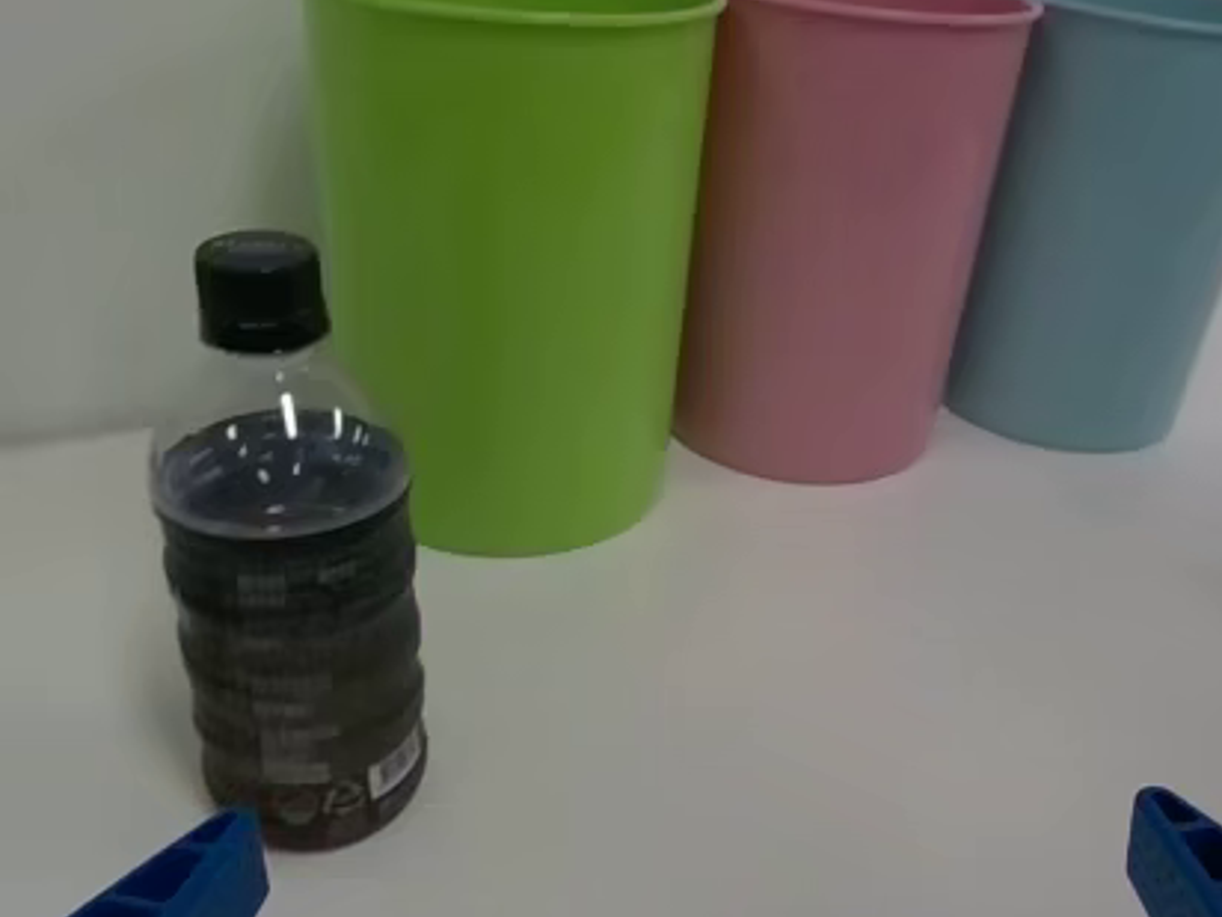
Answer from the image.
Operator: Do you know how wide the bottle at (289, 553) is (centimeters)? Just the number.
Robot: 6.2
